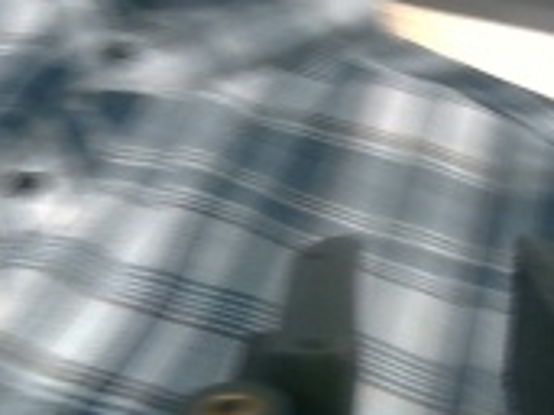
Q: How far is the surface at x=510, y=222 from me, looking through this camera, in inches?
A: It's 9.3 in away.
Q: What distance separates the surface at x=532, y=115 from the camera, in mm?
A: 274 mm.
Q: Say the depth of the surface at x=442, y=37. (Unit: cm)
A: Its depth is about 33.0 cm.
